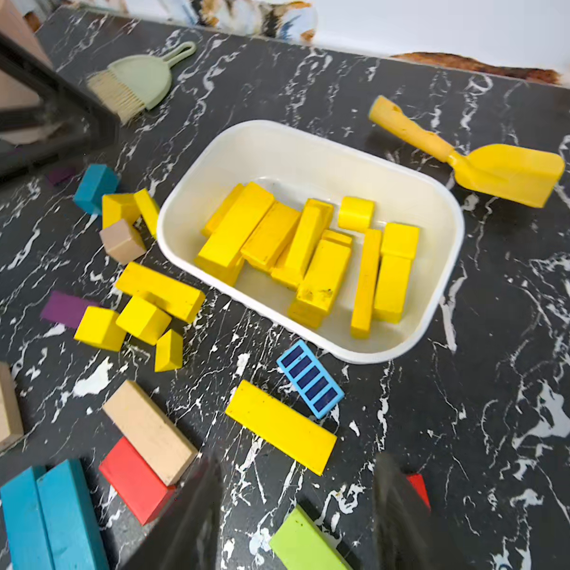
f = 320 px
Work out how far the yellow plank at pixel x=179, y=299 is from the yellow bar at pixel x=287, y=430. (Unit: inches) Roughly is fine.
6 in

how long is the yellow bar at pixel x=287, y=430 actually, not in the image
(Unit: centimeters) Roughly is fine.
9 cm

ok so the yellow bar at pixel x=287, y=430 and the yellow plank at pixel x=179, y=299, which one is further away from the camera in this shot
the yellow plank

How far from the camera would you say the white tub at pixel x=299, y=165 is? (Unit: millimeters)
334 mm

